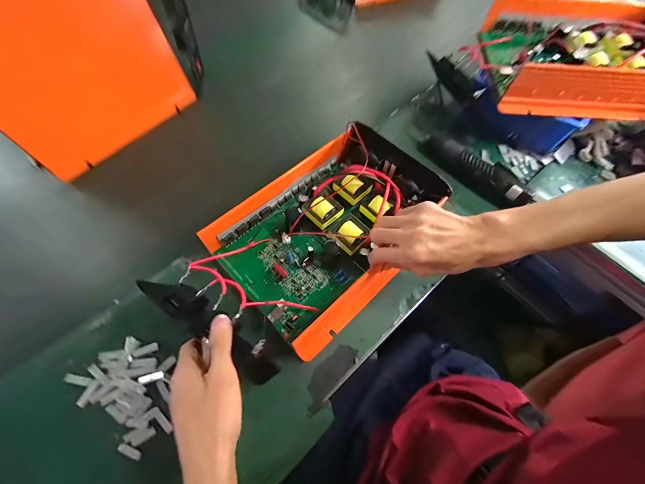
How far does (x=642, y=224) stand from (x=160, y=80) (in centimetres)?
71.1

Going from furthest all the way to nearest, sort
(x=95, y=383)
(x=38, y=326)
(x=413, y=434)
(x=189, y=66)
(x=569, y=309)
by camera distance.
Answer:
(x=569, y=309) > (x=38, y=326) > (x=189, y=66) > (x=413, y=434) > (x=95, y=383)

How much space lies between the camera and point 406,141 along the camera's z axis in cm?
53.8

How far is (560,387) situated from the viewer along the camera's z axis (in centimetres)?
88.8

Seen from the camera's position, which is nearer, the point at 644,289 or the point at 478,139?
the point at 644,289

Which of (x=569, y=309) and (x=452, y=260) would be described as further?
(x=569, y=309)

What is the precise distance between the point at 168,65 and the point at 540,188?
713 mm

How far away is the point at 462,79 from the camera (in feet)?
1.658

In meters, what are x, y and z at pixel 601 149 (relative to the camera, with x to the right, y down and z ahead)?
(0.510, -0.169, 0.514)

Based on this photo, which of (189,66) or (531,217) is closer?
(531,217)

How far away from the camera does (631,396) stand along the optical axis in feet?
2.577

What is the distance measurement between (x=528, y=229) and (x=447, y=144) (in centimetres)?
27.6

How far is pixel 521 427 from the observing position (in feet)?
1.235

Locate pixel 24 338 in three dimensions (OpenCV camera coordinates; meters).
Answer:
(-0.778, 0.251, 0.736)

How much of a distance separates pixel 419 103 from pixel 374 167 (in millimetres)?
241

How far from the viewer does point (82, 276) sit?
3.323ft

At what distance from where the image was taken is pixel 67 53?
0.436m

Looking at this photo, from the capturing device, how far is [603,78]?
0.421 m

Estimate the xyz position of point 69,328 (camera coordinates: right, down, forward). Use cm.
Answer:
(-77.4, 26.5, 86.2)

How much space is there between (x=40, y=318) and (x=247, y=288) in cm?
81.6

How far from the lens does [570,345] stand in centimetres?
93.7

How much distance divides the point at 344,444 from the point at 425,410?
0.530ft

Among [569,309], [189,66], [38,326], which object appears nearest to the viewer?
[189,66]
